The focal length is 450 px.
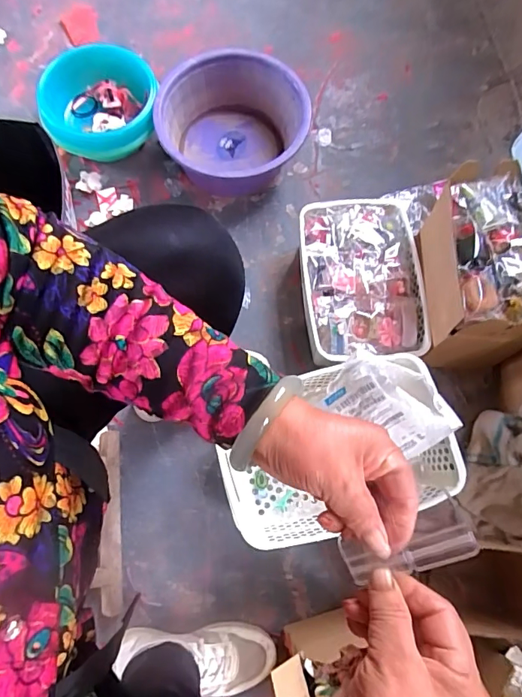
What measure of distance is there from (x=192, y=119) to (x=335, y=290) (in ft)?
1.705

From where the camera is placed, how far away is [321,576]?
2.377ft

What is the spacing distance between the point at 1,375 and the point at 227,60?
2.967 feet

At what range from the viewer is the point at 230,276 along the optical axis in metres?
0.422

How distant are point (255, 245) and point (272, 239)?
0.114 ft

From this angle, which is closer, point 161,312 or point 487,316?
point 161,312

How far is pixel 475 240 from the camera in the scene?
27.11 inches

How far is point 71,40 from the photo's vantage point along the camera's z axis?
3.668ft

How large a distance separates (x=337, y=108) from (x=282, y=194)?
248mm

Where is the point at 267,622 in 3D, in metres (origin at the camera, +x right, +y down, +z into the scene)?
(0.008, 0.439, 0.692)

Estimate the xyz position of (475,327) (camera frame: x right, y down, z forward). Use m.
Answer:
(0.299, -0.027, 0.672)

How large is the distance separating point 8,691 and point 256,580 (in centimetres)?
56.3

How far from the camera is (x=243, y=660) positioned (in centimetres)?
63.3

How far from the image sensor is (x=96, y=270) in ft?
0.967

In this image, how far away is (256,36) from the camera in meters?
1.117

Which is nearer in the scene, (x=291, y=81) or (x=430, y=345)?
(x=430, y=345)

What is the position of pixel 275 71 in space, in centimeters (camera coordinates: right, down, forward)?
(2.1, -52.8, 90.4)

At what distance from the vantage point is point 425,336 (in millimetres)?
780

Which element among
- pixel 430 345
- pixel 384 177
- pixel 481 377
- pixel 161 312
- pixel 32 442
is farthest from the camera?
pixel 384 177

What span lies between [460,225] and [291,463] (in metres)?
0.573

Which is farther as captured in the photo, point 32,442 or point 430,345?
point 430,345

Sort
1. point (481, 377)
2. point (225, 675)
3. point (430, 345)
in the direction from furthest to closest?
point (481, 377), point (430, 345), point (225, 675)

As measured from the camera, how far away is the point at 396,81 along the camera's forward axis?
106.9cm
